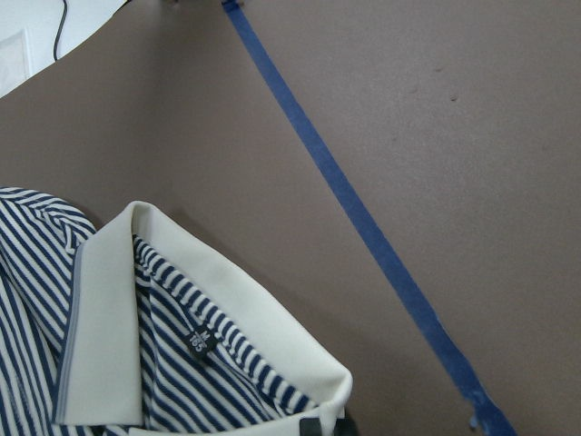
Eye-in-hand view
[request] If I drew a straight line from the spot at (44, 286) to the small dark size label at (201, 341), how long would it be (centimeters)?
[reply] 10.5
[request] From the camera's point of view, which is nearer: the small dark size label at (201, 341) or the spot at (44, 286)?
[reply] small dark size label at (201, 341)
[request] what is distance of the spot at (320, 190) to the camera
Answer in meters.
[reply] 0.224
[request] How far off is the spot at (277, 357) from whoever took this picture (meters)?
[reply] 0.181
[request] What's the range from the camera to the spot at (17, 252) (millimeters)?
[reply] 250
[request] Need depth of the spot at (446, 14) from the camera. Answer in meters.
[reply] 0.242
